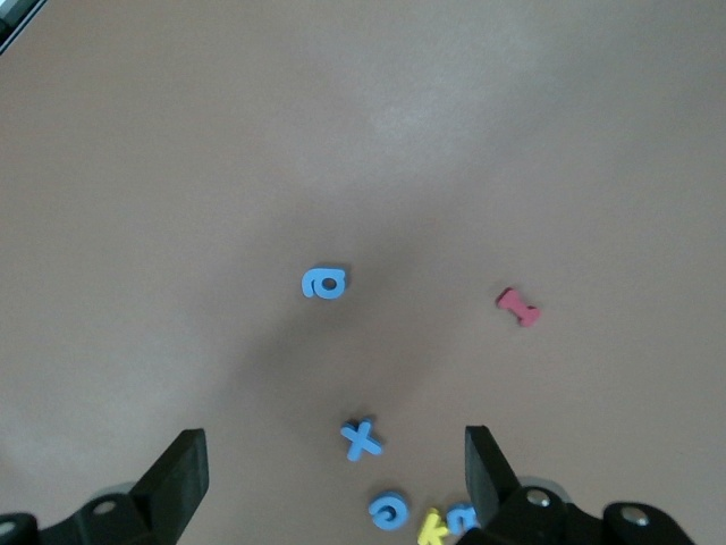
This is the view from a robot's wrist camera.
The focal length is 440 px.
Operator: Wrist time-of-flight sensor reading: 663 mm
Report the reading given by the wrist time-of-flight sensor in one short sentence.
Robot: The wrist time-of-flight sensor reads 663 mm.
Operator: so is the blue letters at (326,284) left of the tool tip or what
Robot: yes
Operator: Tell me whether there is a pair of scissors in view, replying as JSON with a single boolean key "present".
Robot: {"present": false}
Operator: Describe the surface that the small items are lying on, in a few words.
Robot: A plain, smooth greyish-beige surface
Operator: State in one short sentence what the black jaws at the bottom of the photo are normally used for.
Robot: They are used for gripping and picking up objects.
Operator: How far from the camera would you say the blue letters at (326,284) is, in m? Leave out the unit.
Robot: 0.35
